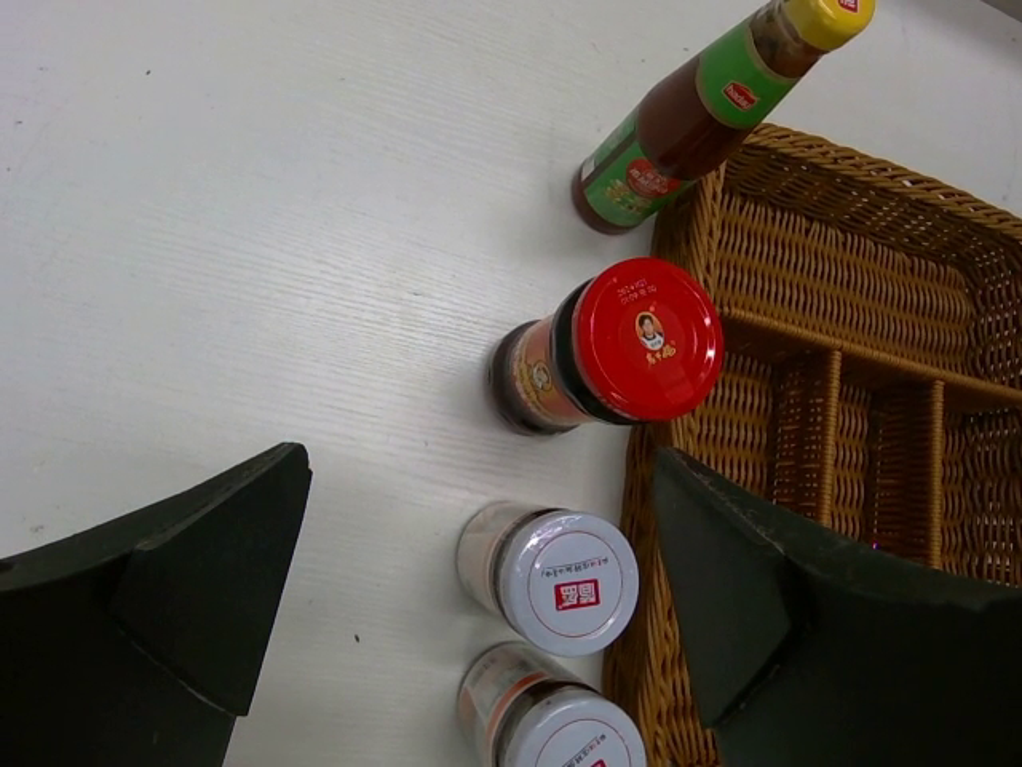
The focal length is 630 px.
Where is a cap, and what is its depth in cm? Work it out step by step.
Location: (647, 326)
Endpoints: (649, 258), (649, 421)
Size in the image = 421 − 258 = 163 px
Real size ≈ 6.6 cm
Depth = focal length × real size ÷ size in the image = 630 × 6.6 ÷ 163 = 25.5 cm
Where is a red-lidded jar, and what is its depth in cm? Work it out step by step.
Location: (629, 352)
Endpoints: (596, 277), (613, 422)
Size in the image = √((613 − 596)² + (422 − 277)²) = 146 px
Real size ≈ 5.7 cm
Depth = focal length × real size ÷ size in the image = 630 × 5.7 ÷ 146 = 24.6 cm
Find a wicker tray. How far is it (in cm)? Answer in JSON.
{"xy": [864, 280], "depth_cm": 45.3}
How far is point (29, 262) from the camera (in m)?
0.305
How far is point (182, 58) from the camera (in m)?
0.338
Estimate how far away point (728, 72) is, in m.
0.264
